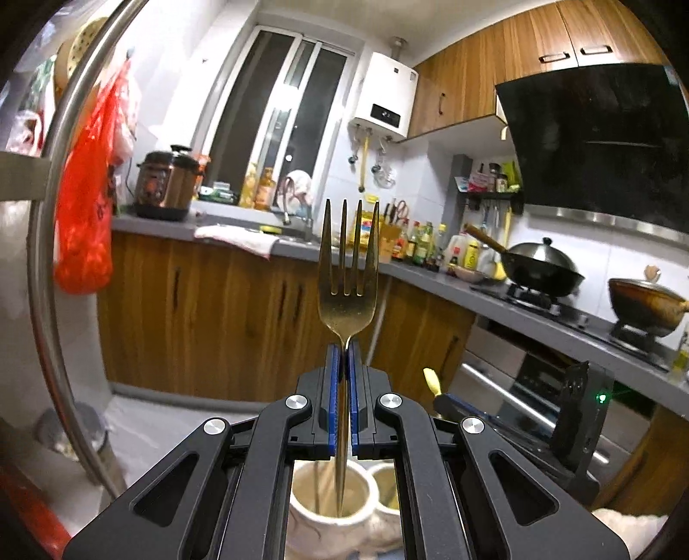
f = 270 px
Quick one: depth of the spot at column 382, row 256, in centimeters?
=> 151.4 cm
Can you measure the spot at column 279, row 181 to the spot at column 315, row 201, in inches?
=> 10.1 in
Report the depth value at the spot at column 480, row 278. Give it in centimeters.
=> 119.6 cm
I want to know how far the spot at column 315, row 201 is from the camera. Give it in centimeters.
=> 152.2 cm
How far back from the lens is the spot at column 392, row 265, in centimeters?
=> 107.3 cm
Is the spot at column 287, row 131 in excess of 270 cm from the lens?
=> no
